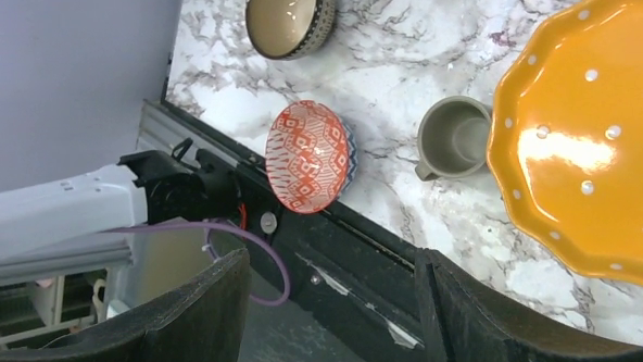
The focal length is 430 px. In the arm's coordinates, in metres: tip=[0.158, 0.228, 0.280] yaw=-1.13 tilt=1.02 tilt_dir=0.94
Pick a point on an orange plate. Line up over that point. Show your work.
Orange plate: at (592, 142)
Going straight down, the gripper lands at: (514, 224)
Offset right in the picture ≈ 0.047 m
Offset up in the picture ≈ 0.055 m
Picture right, in the arm's axes = (cos(yaw), sin(yaw)) = (cos(-1.13), sin(-1.13)) = (0.427, -0.904)
Picture up, in the arm's axes = (-sin(yaw), cos(yaw)) = (0.904, 0.427)
Move = offset right × picture right + offset up × picture up = 0.047 × (0.427, -0.904) + 0.055 × (0.904, 0.427) = (0.070, -0.019) m
Goal = tip + move = (0.158, 0.228) + (0.070, -0.019) = (0.228, 0.209) m
Length of the move = √(0.070² + (-0.019)²) = 0.073 m
Lined up before moving (within 0.02 m)? 0.073 ≥ 0.02, so no
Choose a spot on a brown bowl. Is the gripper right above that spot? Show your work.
Brown bowl: at (290, 0)
Going straight down, the gripper lands at: (514, 224)
Offset right in the picture ≈ -0.262 m
Offset up in the picture ≈ 0.247 m
Picture right, in the arm's axes = (cos(yaw), sin(yaw)) = (cos(-1.13), sin(-1.13)) = (0.427, -0.904)
Picture up, in the arm's axes = (-sin(yaw), cos(yaw)) = (0.904, 0.427)
Move = offset right × picture right + offset up × picture up = -0.262 × (0.427, -0.904) + 0.247 × (0.904, 0.427) = (0.111, 0.342) m
Goal = tip + move = (0.158, 0.228) + (0.111, 0.342) = (0.269, 0.570) m
Length of the move = √(0.111² + 0.342²) = 0.360 m
Lined up (within 0.02 m)? 0.360 ≥ 0.02, so no
